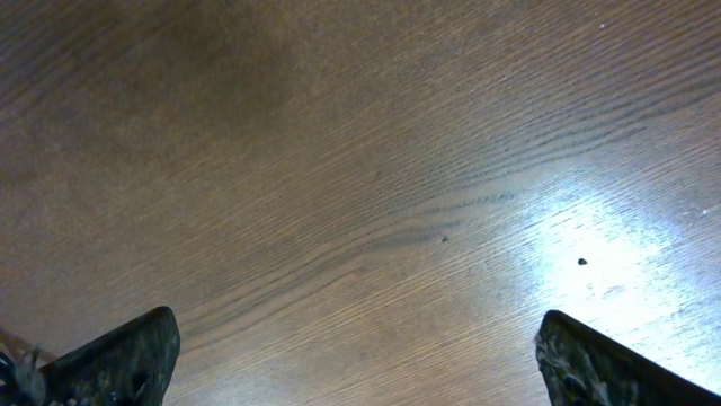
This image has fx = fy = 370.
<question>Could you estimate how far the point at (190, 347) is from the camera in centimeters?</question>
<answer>The point at (190, 347) sits about 24.5 centimetres away.</answer>
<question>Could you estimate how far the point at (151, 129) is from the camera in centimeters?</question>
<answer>The point at (151, 129) sits about 20.3 centimetres away.</answer>
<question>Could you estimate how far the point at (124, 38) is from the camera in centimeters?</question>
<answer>The point at (124, 38) sits about 18.9 centimetres away.</answer>
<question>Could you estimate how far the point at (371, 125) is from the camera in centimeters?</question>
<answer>The point at (371, 125) sits about 20.0 centimetres away.</answer>
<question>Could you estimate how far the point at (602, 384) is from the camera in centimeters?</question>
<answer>The point at (602, 384) sits about 7.2 centimetres away.</answer>
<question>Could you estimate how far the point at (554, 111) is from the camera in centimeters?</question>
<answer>The point at (554, 111) sits about 19.5 centimetres away.</answer>
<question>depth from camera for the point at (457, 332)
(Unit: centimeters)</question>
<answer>It's roughly 23.7 centimetres from the lens.</answer>
